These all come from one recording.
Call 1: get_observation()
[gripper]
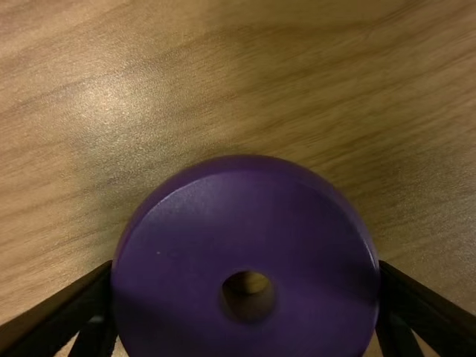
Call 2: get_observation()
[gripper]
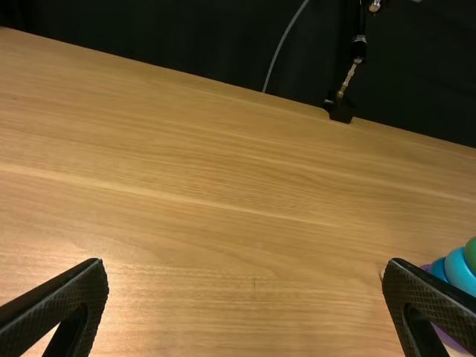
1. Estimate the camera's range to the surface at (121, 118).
391 mm
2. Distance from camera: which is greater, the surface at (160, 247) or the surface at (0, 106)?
The surface at (0, 106)
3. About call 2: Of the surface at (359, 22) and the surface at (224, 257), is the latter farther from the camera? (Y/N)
N
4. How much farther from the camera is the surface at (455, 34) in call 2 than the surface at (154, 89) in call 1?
544 mm
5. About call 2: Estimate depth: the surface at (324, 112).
611 mm
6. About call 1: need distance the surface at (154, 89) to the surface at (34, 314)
65 mm
